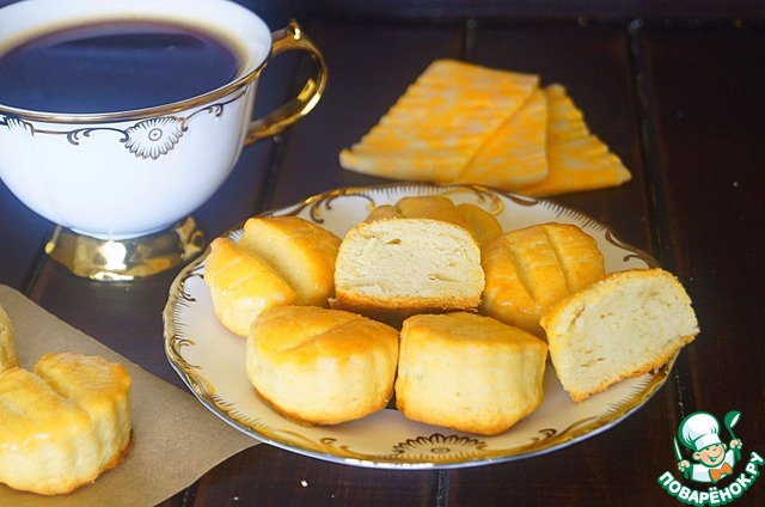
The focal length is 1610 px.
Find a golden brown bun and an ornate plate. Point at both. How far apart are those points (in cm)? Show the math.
Golden brown bun: at (618, 329), depth ≈ 49.8 cm
Ornate plate: at (390, 428), depth ≈ 48.4 cm
Gap across the image ≈ 7.7 cm
Depth gap = 49.8 - 48.4 = 1.4 cm
Total distance = √(gap across the image² + depth gap²) = √(7.7² + 1.4²) = 7.8 cm
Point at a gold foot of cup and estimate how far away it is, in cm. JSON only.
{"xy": [126, 252], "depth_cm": 58.8}
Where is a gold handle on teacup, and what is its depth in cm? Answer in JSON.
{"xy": [305, 93], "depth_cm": 61.2}
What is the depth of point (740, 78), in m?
0.716
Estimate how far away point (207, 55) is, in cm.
57.8
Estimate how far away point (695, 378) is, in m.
0.532
